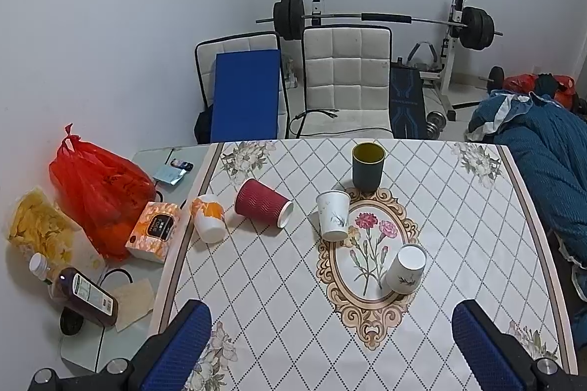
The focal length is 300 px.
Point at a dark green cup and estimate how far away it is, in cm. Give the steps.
Position in the image: (368, 165)
Endpoints: (368, 142), (368, 193)
Apparent size = 193 - 142 = 51 px
Actual size ≈ 11.7 cm
Distance from the camera = focal length · actual size / apparent size = 300 · 11.7 / 51 = 68.8 cm
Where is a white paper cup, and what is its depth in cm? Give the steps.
Position in the image: (334, 215)
Endpoints: (333, 190), (333, 242)
Apparent size = 242 - 190 = 52 px
Actual size ≈ 10.9 cm
Distance from the camera = focal length · actual size / apparent size = 300 · 10.9 / 52 = 62.9 cm
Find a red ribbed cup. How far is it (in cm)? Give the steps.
Position in the image: (263, 202)
Endpoints: (253, 222), (272, 189)
Apparent size = √((272 - 253)² + (222 - 189)²) = 38 px
Actual size ≈ 8.2 cm
Distance from the camera = focal length · actual size / apparent size = 300 · 8.2 / 38 = 64.7 cm
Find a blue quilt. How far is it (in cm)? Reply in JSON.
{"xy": [585, 214], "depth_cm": 100.6}
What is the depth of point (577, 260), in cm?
98.0
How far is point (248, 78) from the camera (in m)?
1.202
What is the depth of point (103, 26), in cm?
56.1
